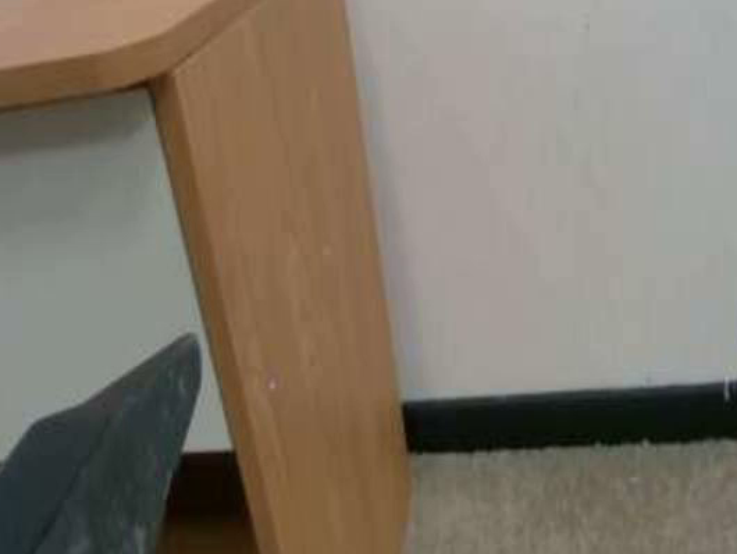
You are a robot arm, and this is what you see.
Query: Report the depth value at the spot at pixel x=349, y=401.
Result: 54.8 cm.
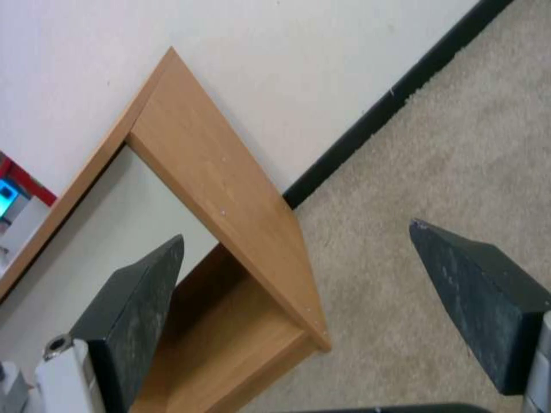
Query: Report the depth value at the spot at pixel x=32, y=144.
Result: 63.6 cm.
